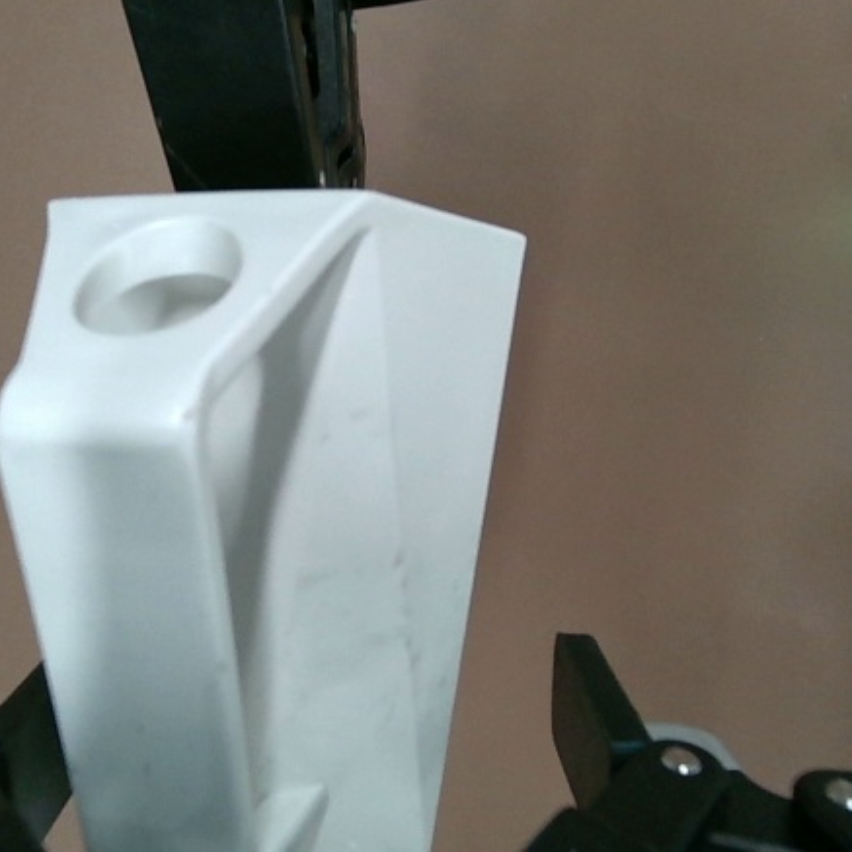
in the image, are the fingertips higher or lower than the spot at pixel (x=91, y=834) higher
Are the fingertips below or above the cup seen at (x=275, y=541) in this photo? below
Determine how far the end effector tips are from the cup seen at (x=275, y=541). 58 mm
